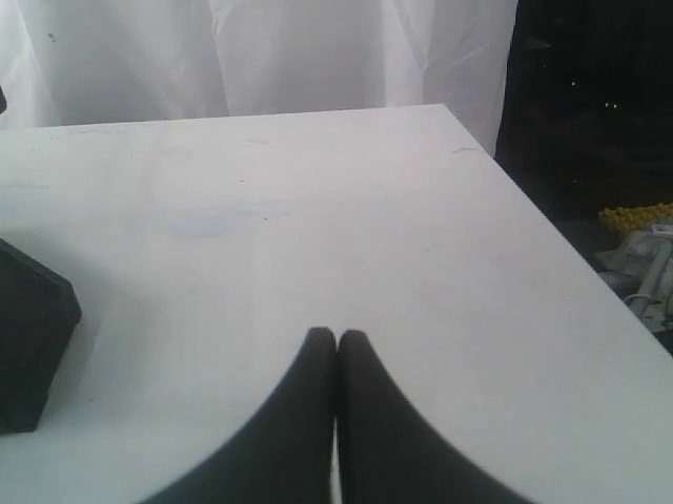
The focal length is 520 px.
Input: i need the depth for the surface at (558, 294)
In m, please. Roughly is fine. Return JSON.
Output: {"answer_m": 0.35}
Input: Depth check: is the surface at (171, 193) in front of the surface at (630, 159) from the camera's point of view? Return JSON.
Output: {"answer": true}
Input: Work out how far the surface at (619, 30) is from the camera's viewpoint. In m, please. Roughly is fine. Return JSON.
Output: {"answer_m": 1.70}
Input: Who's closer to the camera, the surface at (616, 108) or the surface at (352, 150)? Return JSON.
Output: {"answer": "surface at (352, 150)"}
